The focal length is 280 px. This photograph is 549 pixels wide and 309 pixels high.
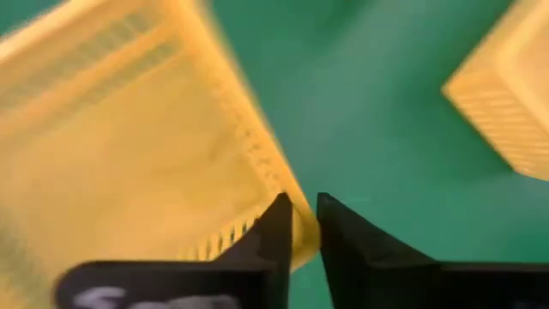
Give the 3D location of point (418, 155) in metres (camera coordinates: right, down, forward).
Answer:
(0.103, 0.000, 0.200)

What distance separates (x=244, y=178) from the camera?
0.17 meters

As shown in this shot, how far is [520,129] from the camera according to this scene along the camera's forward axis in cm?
16.2

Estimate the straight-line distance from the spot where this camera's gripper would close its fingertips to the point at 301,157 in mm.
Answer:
81

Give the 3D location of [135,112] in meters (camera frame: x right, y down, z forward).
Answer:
(-0.079, -0.024, 0.155)

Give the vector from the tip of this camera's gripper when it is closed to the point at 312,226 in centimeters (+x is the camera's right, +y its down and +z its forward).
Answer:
(0.2, 0.6, -1.2)

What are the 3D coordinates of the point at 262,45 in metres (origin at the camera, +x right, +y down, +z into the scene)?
(-0.009, -0.076, 0.188)

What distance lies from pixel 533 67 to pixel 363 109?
0.14 meters

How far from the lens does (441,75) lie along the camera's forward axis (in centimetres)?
20.5

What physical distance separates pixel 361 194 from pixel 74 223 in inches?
7.06

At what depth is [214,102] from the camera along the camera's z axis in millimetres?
163

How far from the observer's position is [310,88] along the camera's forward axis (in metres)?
0.19

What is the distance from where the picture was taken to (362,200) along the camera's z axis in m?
0.19

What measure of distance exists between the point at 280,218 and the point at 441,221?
171mm

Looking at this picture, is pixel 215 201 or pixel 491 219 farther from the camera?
pixel 491 219

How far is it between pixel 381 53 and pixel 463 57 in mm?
66

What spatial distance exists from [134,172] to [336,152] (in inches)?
5.06

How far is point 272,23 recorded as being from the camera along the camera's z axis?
190 mm

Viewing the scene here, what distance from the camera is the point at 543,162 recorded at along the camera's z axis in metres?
0.17

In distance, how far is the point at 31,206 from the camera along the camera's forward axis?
0.15m

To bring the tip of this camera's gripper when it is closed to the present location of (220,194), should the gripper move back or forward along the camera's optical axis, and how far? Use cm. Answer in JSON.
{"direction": "forward", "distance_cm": 6.0}

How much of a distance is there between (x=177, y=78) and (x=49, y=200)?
0.327 ft

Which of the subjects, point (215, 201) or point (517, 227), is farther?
point (517, 227)

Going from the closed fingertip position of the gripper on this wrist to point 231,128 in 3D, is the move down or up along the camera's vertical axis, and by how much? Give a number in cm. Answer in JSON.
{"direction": "up", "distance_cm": 3.5}

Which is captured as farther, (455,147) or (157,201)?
(455,147)
